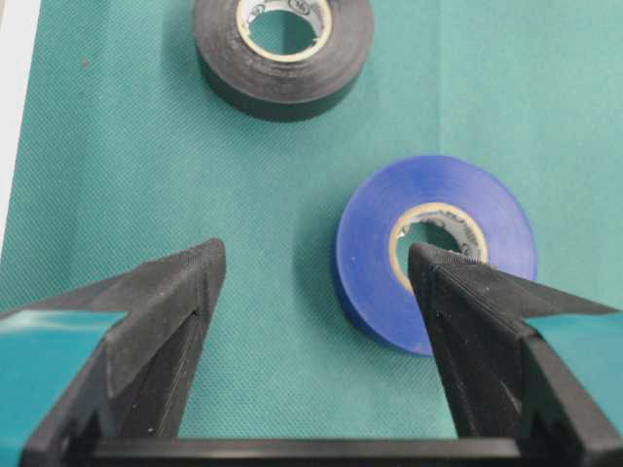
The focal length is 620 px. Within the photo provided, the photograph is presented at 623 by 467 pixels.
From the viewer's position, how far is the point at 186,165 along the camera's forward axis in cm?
23.7

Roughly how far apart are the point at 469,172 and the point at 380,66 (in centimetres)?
6.2

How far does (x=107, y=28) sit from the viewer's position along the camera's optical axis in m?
0.247

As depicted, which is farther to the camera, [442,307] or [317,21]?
[317,21]

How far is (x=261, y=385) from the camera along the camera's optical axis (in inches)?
8.71

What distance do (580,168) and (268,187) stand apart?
131 mm

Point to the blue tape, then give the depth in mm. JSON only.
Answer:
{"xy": [376, 252], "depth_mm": 220}

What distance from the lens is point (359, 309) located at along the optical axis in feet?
0.704

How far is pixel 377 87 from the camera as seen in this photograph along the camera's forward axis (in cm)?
25.5

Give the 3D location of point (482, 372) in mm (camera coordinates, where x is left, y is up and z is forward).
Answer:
(-34, -27, 116)

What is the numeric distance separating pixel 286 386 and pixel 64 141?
12.3cm

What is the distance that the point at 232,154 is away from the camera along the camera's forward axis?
241 millimetres

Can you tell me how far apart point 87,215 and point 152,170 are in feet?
0.095

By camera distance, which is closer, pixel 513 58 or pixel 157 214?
pixel 157 214

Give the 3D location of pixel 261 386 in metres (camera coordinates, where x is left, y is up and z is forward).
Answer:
(0.014, -0.056, 0.221)

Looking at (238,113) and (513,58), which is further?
(513,58)

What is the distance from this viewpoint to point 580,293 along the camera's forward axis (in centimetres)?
24.4

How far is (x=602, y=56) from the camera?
272 millimetres
